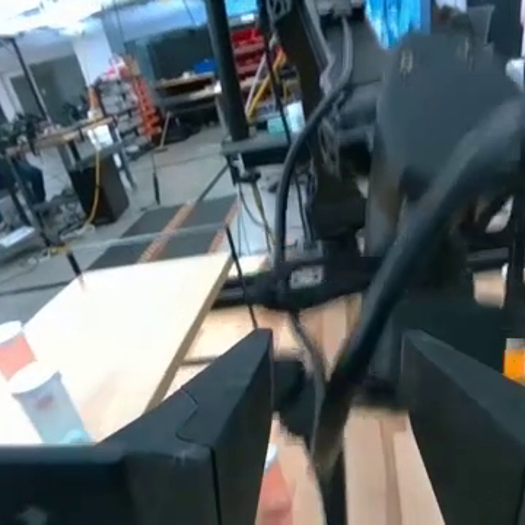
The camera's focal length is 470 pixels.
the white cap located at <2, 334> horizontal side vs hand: Left
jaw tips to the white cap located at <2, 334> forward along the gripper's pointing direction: 18.6 cm
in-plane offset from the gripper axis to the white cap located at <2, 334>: Left by 21.0 cm; down by 9.6 cm
